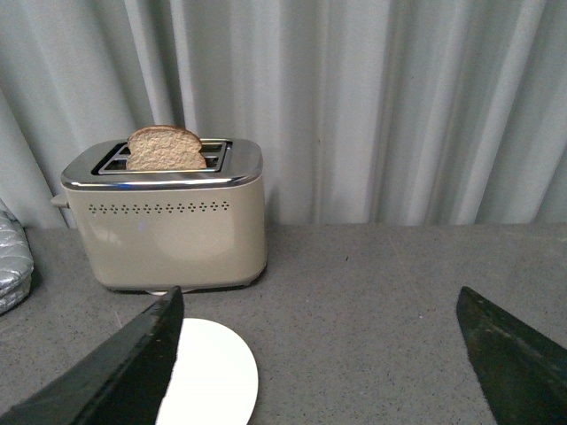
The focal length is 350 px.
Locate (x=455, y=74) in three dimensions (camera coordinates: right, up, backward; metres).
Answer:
(0.268, 0.222, -0.546)

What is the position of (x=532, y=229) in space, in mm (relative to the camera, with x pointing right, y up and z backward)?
(470, -24, -662)

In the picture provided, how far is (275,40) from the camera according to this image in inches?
20.39

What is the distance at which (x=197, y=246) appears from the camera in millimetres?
463

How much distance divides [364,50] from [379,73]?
0.041 metres

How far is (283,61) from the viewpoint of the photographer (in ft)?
1.748

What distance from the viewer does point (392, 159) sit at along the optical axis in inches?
25.80

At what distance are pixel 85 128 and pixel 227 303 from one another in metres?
0.363

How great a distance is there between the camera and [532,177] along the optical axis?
2.090 ft

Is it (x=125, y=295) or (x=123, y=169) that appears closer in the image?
(x=123, y=169)

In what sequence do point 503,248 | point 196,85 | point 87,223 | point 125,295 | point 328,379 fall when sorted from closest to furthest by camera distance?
point 328,379, point 87,223, point 125,295, point 196,85, point 503,248

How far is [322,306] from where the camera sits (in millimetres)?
485

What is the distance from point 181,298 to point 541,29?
0.671m

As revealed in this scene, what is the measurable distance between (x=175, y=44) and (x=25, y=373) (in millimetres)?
479

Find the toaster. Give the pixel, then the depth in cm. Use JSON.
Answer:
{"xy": [169, 226], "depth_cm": 44.3}

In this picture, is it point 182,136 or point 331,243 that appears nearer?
point 182,136

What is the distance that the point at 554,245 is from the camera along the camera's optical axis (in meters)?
0.615

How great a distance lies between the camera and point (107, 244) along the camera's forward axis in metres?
0.456
